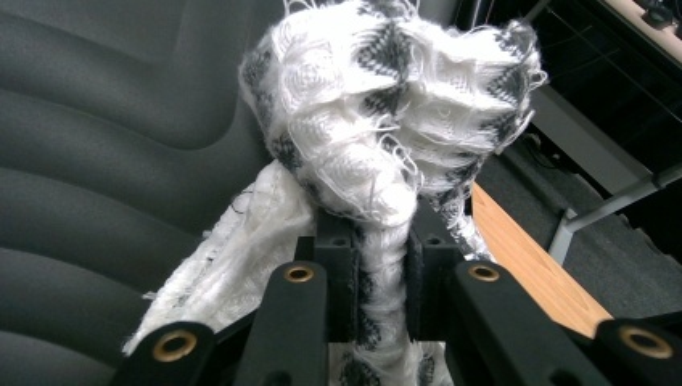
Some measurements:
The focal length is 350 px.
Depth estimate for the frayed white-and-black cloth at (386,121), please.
8.7 cm

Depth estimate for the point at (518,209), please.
151.9 cm

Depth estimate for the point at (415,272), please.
7.9 cm

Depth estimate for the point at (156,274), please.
20.4 cm

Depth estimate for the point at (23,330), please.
16.7 cm

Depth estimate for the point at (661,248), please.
170.0 cm

